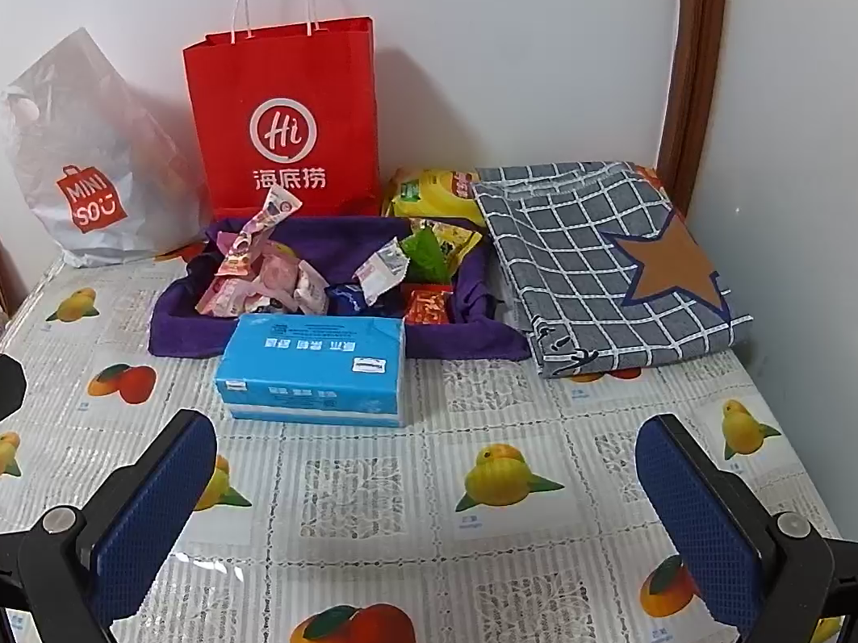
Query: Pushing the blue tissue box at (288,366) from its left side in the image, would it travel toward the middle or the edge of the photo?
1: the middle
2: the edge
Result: 1: the middle
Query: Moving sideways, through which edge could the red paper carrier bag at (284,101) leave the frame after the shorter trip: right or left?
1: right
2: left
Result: 2: left
